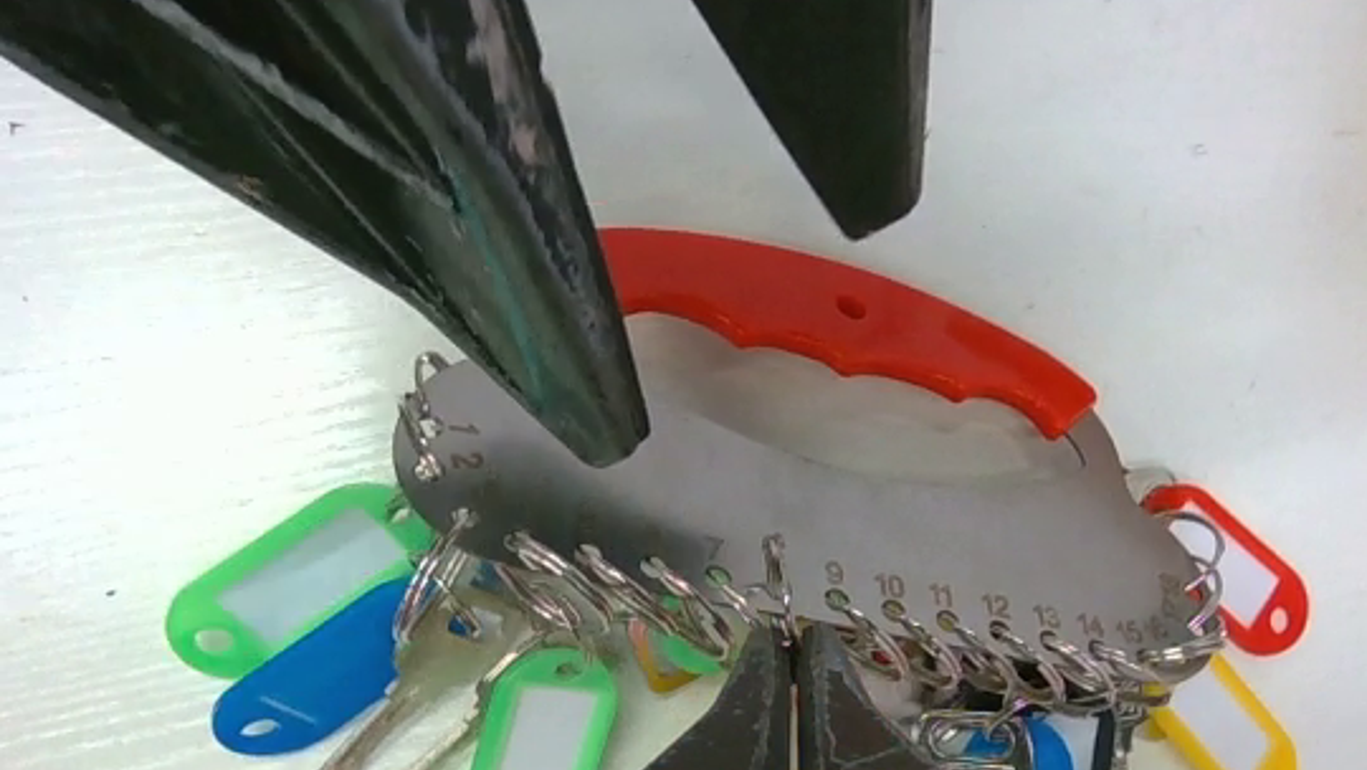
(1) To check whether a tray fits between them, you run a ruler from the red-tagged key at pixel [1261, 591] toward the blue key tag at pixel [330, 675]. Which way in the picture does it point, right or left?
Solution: left
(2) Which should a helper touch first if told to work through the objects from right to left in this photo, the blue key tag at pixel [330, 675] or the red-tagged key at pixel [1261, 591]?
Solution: the red-tagged key
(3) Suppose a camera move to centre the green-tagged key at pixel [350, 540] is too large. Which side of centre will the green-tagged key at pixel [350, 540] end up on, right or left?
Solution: right
